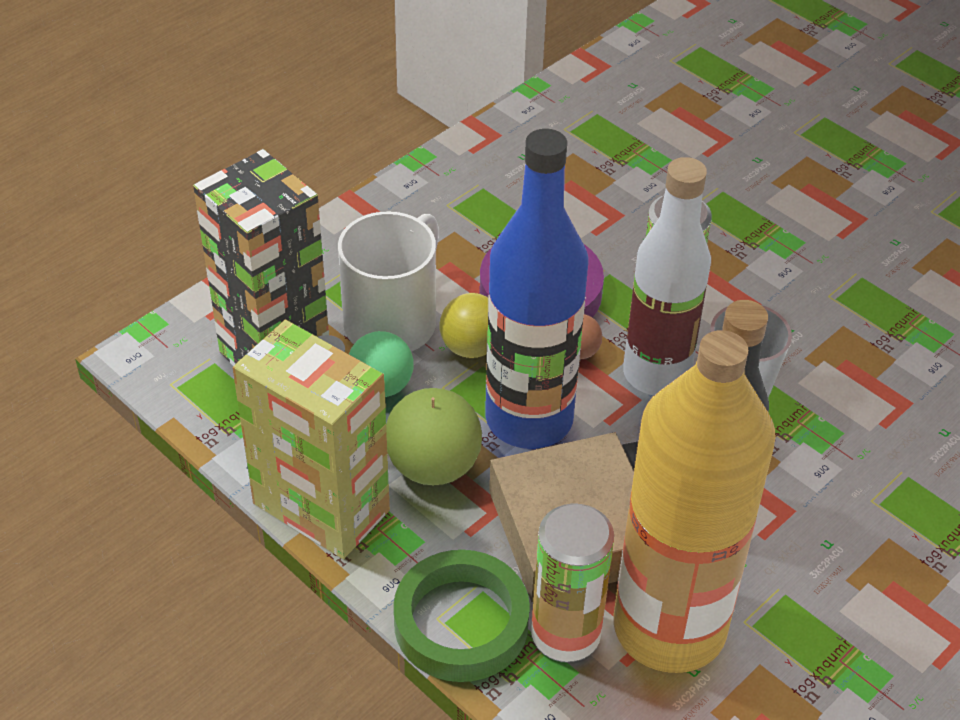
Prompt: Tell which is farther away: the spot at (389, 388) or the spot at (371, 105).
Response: I'd go with the spot at (371, 105).

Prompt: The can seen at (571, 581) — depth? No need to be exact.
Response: Its depth is about 109 centimetres.

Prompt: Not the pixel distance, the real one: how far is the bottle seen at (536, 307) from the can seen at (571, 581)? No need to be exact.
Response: About 22 centimetres, straight-line.

